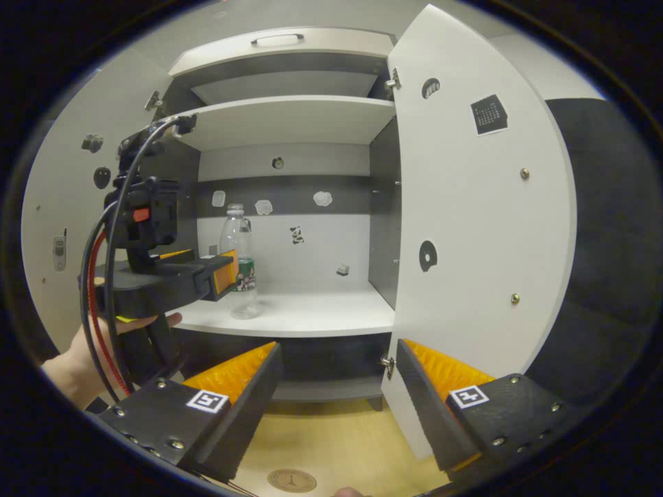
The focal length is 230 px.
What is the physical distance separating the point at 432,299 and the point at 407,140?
25.7cm

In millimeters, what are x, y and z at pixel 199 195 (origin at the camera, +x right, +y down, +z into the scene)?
(-371, -170, 520)

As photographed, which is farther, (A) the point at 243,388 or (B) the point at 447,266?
(B) the point at 447,266

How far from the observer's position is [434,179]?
8.87 inches

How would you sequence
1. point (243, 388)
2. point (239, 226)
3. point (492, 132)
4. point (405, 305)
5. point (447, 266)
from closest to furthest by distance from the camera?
point (243, 388) < point (492, 132) < point (447, 266) < point (405, 305) < point (239, 226)

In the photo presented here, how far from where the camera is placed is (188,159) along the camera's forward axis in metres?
0.443

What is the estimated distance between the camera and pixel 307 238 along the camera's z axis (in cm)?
57.7

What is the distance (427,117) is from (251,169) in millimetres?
473

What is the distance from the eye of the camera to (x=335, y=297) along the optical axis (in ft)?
1.596

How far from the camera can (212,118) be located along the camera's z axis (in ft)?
1.051

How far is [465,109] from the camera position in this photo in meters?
0.141

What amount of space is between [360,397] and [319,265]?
39.4 centimetres

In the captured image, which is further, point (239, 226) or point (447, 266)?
point (239, 226)

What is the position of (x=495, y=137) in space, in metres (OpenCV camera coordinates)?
(0.130, -0.103, 0.116)

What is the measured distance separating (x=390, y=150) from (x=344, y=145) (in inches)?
8.34

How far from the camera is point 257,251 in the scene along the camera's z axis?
1.845 feet

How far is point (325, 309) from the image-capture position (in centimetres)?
41.5

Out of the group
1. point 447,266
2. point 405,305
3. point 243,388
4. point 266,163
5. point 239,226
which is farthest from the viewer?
point 266,163

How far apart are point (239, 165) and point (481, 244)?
59.5 centimetres

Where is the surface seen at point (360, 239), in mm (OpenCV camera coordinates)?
(78, -27, 595)

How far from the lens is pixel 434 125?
202mm

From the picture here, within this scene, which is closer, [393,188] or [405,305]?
[405,305]

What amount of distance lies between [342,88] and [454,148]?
0.507 m
